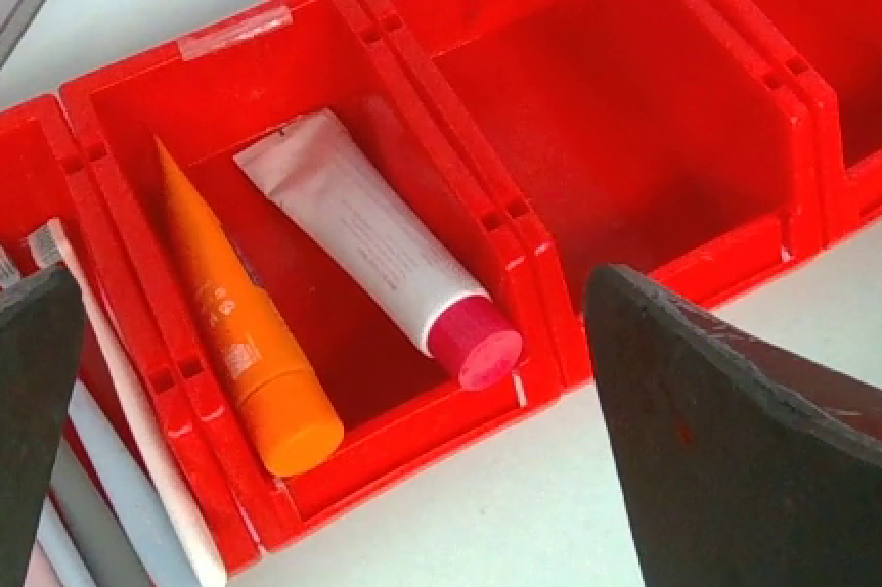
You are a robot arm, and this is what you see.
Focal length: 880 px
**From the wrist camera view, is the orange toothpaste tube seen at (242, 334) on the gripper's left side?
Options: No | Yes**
Yes

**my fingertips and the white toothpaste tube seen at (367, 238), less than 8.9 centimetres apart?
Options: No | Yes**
No

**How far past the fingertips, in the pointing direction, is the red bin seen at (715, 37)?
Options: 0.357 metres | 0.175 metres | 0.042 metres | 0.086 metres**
0.175 metres

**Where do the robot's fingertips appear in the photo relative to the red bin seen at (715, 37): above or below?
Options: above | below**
below

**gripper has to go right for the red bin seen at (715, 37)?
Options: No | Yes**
Yes

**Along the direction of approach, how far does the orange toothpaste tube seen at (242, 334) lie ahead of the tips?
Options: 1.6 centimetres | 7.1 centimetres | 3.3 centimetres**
7.1 centimetres

